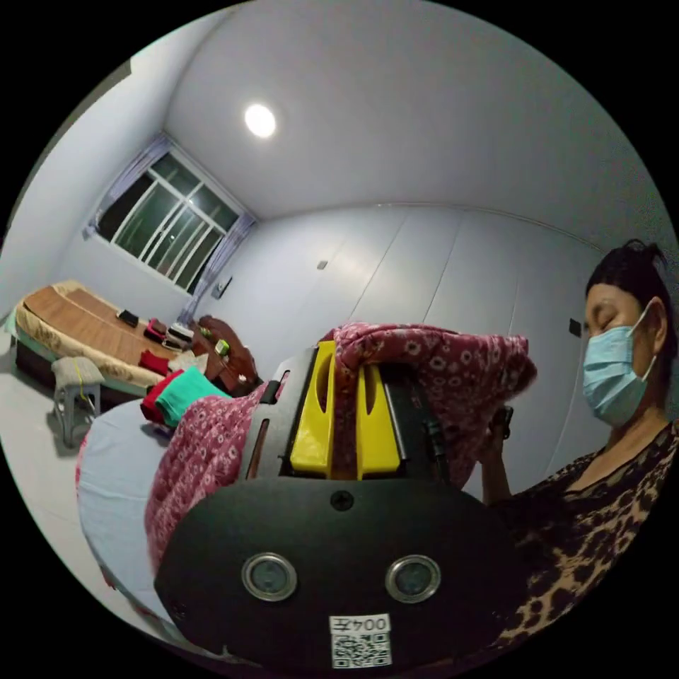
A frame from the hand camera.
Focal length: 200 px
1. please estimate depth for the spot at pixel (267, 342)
7.6 feet, roughly.
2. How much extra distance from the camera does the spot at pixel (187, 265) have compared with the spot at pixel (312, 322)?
The spot at pixel (187, 265) is 3.9 feet farther back.
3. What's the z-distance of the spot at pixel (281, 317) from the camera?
About 7.8 feet.
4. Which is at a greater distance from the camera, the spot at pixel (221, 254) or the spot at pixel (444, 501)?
That's the spot at pixel (221, 254).
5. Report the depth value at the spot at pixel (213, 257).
The spot at pixel (213, 257) sits about 11.9 feet away.
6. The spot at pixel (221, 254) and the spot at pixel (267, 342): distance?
The distance is about 10.0 feet.
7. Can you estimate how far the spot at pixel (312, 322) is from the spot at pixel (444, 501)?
Looks like 6.9 feet.
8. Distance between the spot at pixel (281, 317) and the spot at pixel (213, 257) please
That's roughly 9.6 feet.
